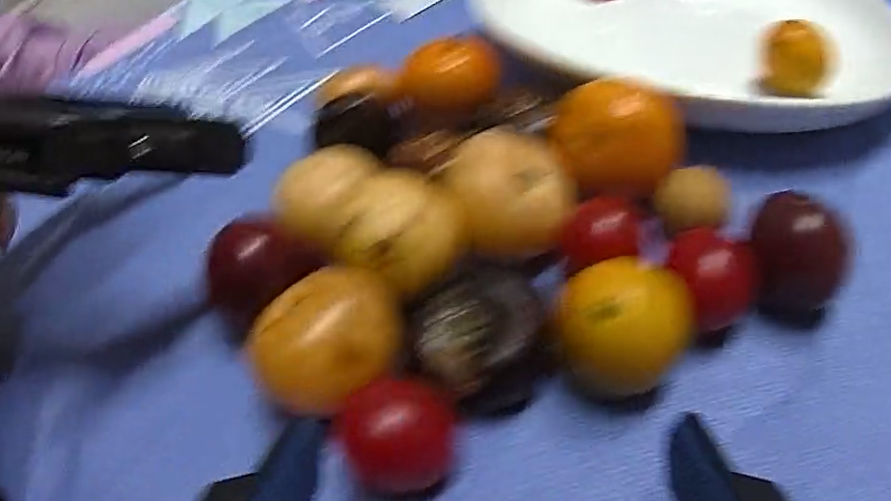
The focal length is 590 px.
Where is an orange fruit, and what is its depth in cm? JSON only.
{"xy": [615, 132], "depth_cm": 19.7}
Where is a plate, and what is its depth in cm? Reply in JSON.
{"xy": [695, 10], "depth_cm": 33.5}
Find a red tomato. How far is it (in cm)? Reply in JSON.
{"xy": [717, 267], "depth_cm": 16.3}
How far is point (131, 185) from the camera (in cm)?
26.9
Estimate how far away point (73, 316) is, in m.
0.204
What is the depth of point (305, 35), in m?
0.373
